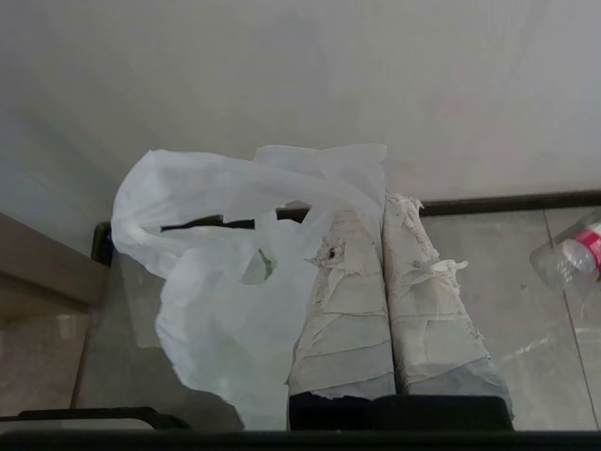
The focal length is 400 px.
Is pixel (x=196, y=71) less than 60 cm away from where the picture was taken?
Yes.
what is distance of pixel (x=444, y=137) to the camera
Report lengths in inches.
That's 21 in.
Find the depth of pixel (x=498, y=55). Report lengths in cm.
Around 40 cm.
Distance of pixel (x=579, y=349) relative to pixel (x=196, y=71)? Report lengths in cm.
roughly 68 cm
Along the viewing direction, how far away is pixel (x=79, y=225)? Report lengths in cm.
About 74 cm from the camera.
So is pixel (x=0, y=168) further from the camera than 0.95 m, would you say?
No.
